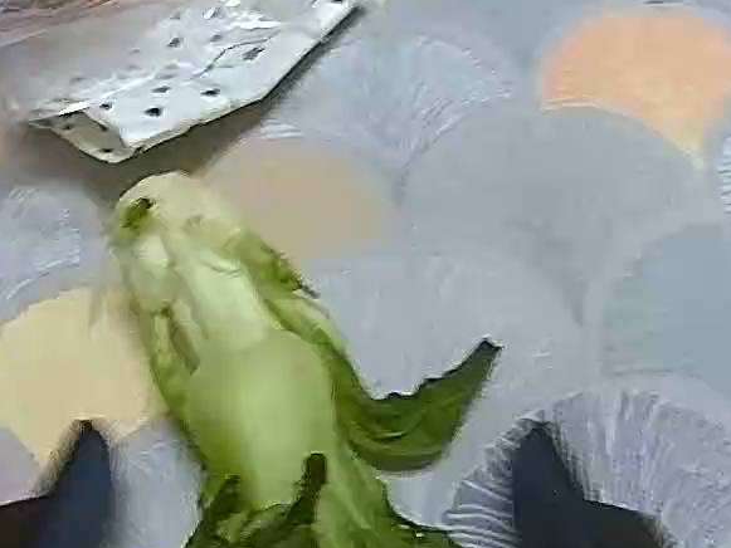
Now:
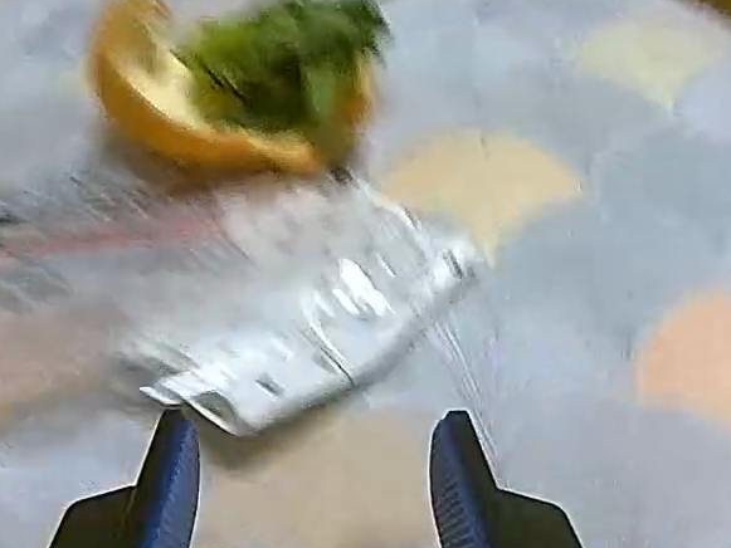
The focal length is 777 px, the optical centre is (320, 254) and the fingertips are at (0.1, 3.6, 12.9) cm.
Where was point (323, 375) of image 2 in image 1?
[208, 101]
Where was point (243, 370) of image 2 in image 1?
[127, 104]
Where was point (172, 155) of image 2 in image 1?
out of view
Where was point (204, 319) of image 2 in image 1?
[91, 70]
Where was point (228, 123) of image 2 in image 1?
out of view
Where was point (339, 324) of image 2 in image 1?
[224, 61]
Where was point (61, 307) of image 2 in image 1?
out of view
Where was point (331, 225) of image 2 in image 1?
out of view
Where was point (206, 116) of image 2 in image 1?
out of view
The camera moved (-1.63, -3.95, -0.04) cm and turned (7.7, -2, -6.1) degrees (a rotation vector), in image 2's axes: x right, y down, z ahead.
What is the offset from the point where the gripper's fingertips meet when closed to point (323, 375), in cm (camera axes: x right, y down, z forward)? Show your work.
Same point in image 1: (208, 101)
Lens distortion: small
With the camera's turn undone = (208, 101) rotated by (-7.7, 2, 6.1) degrees = (248, 198)
Disparity in y = 198 - 375 = -177 px
Pixels from centre = 198 - 254 = -56 px
Depth = (focal length * move down - pixels from centre * move ahead) / disparity = (777 * (-3.95) - (-56) * (-0.04)) / (-177) = (-3069.15 - 2.24) / (-177) = -3071.39 / (-177) = 17.4 cm
Right of the camera = (x - centre x) * depth / focal length = (323 - 320) * 17.4 / 777 = 0.1 cm
Down from the camera = (y - centre y) * depth / focal length = (375 - 254) * 17.4 / 777 = 2.7 cm
Offset = (right, down, depth) - fingertips = (0.1, 2.7, 17.4) - (0.1, 3.6, 12.9) = (0.0, -0.9, 4.5) cm
Between the fingers? no
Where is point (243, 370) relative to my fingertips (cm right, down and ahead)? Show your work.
Same point in image 1: (127, 104)
Lens distortion: small
With the camera's turn undone = (127, 104) rotated by (-7.7, 2, 6.1) degrees = (170, 193)
Disparity in y = 193 - 370 = -177 px
Pixels from centre = 193 - 254 = -61 px
Depth = (focal length * move down - pixels from centre * move ahead) / disparity = (777 * (-3.95) - (-61) * (-0.04)) / (-177) = (-3069.15 - 2.44) / (-177) = -3071.59 / (-177) = 17.4 cm
Right of the camera = (x - centre x) * depth / focal length = (243 - 320) * 17.4 / 777 = -1.7 cm
Down from the camera = (y - centre y) * depth / focal length = (370 - 254) * 17.4 / 777 = 2.6 cm
Offset = (right, down, depth) - fingertips = (-1.7, 2.6, 17.4) - (0.1, 3.6, 12.9) = (-1.8, -1.0, 4.5) cm
Between the fingers? no
